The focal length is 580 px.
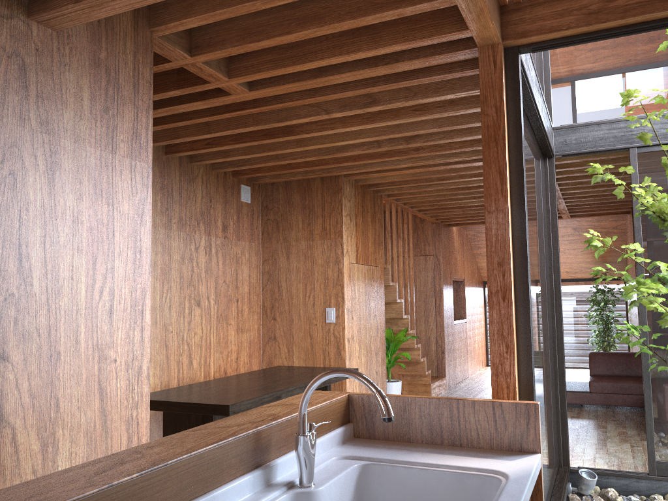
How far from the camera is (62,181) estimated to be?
186cm

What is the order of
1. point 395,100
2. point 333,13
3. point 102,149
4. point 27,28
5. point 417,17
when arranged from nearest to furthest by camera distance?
point 27,28 → point 102,149 → point 333,13 → point 417,17 → point 395,100

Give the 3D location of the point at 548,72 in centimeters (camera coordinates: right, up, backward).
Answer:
(155, 137, -437)

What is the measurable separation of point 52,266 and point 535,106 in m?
2.56

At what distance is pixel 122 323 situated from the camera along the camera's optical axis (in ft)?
6.76

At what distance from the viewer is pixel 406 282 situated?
6.66 metres

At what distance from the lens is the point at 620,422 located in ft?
18.5

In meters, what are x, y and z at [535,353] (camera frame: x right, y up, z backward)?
(1.03, -0.54, -3.10)

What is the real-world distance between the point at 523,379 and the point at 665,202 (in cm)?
156

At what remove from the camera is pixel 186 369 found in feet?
14.0

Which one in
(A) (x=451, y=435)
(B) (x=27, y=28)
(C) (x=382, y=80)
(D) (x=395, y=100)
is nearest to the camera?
(A) (x=451, y=435)

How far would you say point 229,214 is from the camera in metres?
4.87

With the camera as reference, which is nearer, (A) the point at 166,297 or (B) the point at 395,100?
(B) the point at 395,100

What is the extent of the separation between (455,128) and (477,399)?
236cm

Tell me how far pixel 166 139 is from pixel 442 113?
1.80 m

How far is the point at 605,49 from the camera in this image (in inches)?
167

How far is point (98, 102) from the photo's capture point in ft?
6.59

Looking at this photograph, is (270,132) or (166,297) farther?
(166,297)

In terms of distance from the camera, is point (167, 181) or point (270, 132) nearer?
point (270, 132)

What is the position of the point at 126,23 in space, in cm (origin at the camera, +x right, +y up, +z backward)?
(-81, 86, -215)

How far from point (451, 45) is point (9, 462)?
225 cm

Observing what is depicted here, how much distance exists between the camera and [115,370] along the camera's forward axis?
6.62 feet

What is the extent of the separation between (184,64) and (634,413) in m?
5.72
